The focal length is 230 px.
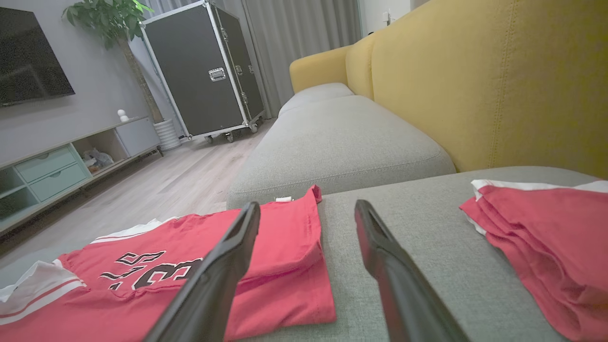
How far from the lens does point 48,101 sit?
1931mm

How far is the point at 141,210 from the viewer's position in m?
1.459

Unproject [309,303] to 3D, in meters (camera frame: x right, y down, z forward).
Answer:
(0.004, 0.090, 0.186)

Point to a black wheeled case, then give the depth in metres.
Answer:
[204, 71], 2.285 metres

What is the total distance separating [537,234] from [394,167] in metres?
0.353

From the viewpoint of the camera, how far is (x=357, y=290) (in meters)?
0.196

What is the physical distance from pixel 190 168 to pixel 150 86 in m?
1.852

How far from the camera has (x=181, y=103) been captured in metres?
2.434

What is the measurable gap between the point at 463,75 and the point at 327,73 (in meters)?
2.224

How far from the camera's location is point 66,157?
174.0cm

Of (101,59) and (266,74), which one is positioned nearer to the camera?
(101,59)

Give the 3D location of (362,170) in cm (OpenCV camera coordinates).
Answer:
(12.8, -4.2, 51.6)

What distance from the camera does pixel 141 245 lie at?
1.120 ft

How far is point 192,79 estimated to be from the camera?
232.3 cm

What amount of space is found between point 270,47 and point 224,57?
115.9 centimetres

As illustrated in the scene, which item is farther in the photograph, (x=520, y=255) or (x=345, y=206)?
(x=345, y=206)

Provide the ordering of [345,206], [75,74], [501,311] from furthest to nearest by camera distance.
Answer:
[75,74] > [345,206] > [501,311]

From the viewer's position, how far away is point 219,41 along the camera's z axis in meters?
2.158

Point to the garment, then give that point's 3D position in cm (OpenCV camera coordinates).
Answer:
(294, 246), at (-1.0, 6.1, 25.1)
